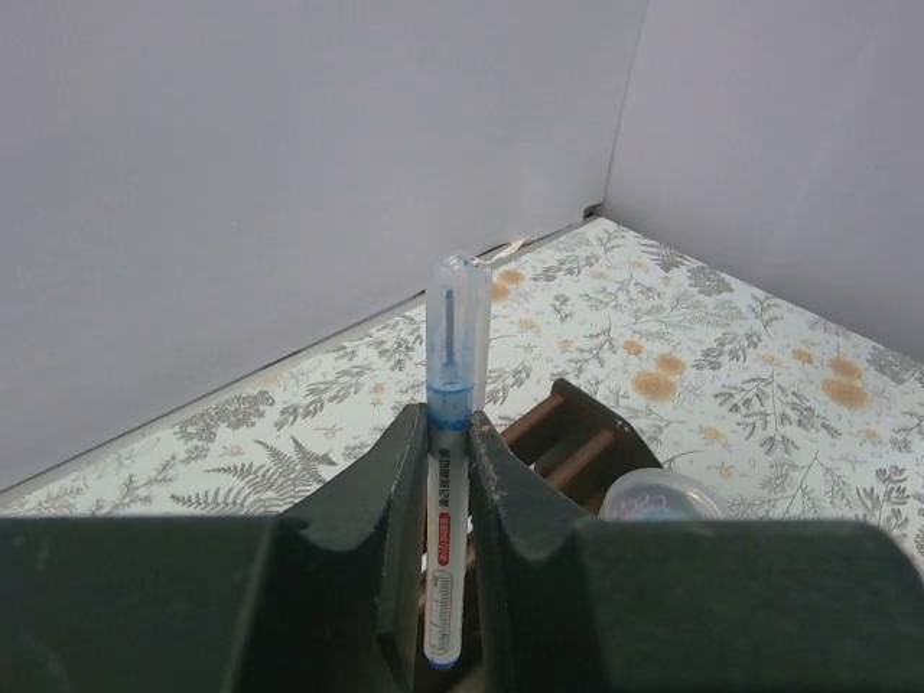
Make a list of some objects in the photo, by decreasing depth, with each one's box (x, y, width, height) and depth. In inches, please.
1. dark brown wooden rack: [413, 380, 248, 313]; 12.4 in
2. clear plastic container: [599, 469, 127, 52]; 10.6 in

